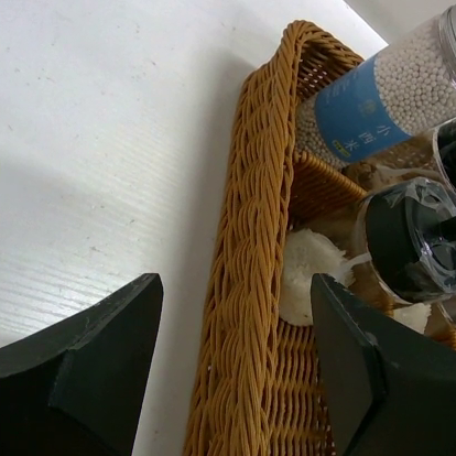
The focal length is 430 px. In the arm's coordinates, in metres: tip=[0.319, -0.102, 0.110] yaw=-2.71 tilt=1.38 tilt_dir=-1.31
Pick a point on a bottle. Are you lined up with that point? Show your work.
Bottle: at (451, 64)
Spot straight below the gripper: (116, 330)
Offset right in the image: about 0.105 m
Offset up in the image: about 0.132 m
Image right, in the arm's axes = (cos(yaw), sin(yaw)) = (cos(-2.71), sin(-2.71)) = (-0.908, -0.418)
Image up, in the arm's axes = (-sin(yaw), cos(yaw)) = (0.418, -0.908)
Move = offset right * image right + offset up * image up = 0.105 * (-0.908, -0.418) + 0.132 * (0.418, -0.908) = (-0.040, -0.164) m
New position = tip + move = (0.319, -0.102) + (-0.040, -0.164) = (0.279, -0.266) m
Distance to move = sqrt((-0.040)^2 + (-0.164)^2) = 0.169 m
Lined up (within 0.02 m)? 0.169 >= 0.02, so no
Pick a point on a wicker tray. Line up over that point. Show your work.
Wicker tray: at (258, 435)
Spot straight below the gripper: (116, 330)
Offset right in the image: about 0.044 m
Offset up in the image: about -0.049 m
Image right, in the arm's axes = (cos(yaw), sin(yaw)) = (cos(-2.71), sin(-2.71)) = (-0.908, -0.418)
Image up, in the arm's axes = (-sin(yaw), cos(yaw)) = (0.418, -0.908)
Move = offset right * image right + offset up * image up = 0.044 * (-0.908, -0.418) + (-0.049) * (0.418, -0.908) = (-0.060, 0.026) m
New position = tip + move = (0.319, -0.102) + (-0.060, 0.026) = (0.259, -0.076) m
Distance to move = sqrt((-0.060)^2 + 0.026^2) = 0.065 m
Lined up to begin with (within 0.02 m)? 0.065 >= 0.02, so no
